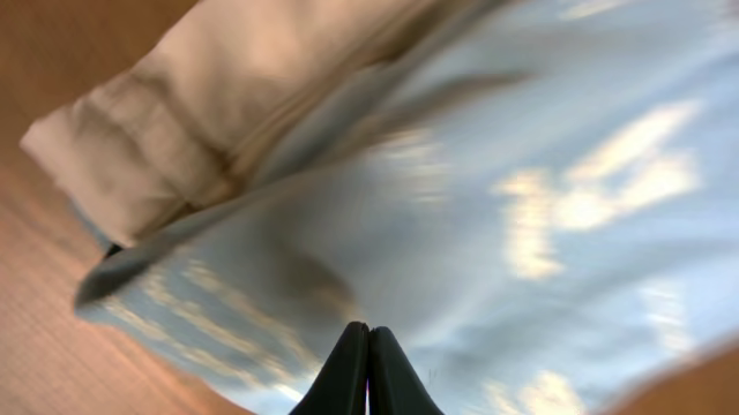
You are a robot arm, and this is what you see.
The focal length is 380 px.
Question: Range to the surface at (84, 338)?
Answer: 238 mm.

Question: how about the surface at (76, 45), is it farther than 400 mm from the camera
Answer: No.

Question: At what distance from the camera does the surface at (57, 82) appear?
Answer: 206 mm.

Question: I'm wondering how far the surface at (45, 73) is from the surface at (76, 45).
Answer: 23 mm.

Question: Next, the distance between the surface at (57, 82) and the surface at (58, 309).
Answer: 137 mm.

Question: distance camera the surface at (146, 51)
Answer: 213 mm.

